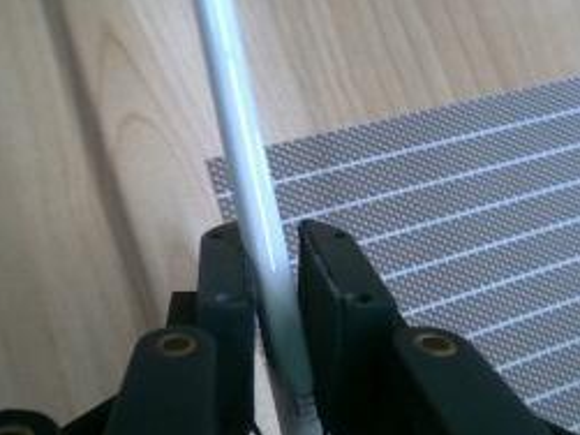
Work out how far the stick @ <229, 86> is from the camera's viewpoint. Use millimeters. 93
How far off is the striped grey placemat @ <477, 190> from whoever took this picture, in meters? 0.18
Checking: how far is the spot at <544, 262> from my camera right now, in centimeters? 18
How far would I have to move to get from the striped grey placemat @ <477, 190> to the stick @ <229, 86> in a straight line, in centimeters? 12
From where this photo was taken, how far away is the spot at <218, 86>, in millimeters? 94
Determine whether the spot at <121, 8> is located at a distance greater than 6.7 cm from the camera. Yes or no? yes
